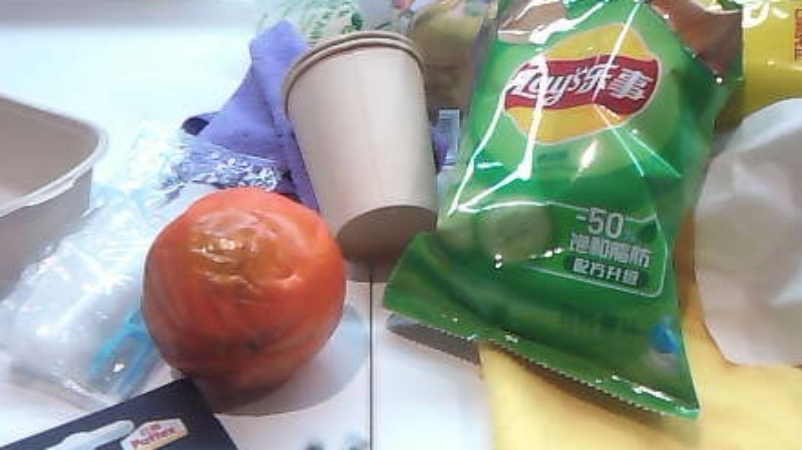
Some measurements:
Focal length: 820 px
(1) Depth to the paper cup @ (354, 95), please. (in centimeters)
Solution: 39.6 cm.
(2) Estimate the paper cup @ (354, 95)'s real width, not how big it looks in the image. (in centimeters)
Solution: 6.4 cm.
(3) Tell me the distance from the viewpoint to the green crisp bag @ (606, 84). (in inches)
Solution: 13.3 in.
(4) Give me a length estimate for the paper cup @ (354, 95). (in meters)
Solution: 0.111 m.
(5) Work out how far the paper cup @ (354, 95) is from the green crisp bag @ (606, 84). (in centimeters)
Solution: 12.2 cm.
